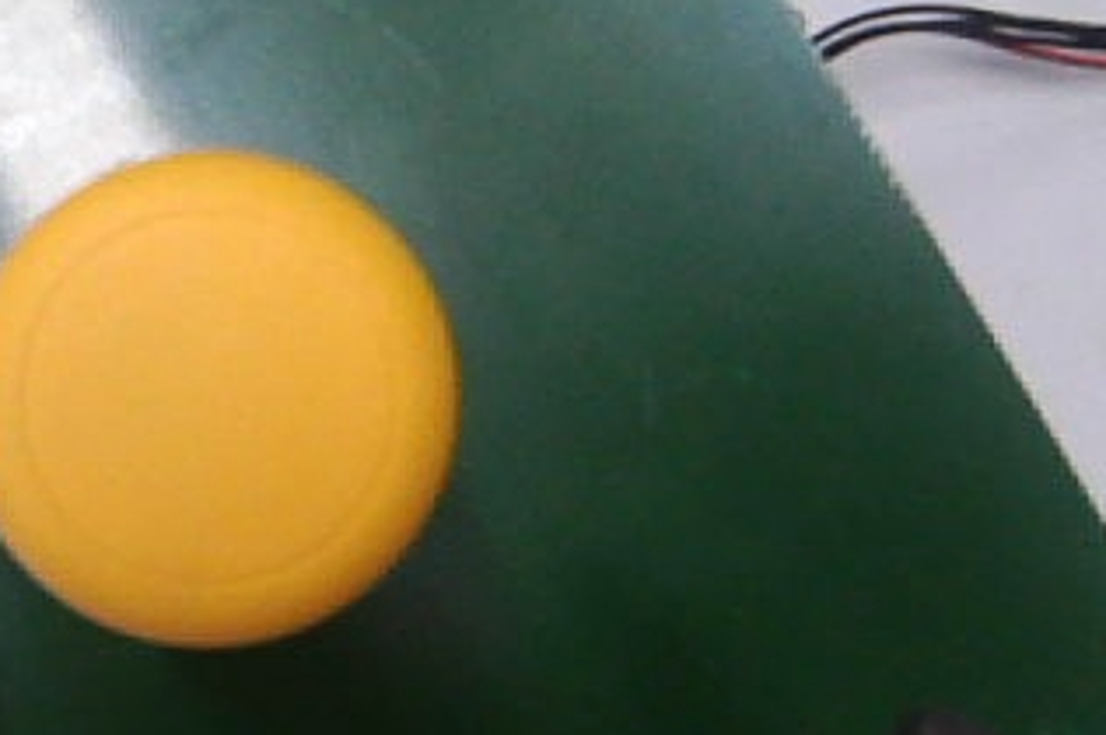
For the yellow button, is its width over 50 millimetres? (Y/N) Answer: N
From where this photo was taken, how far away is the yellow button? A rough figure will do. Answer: Depth: 120 millimetres.
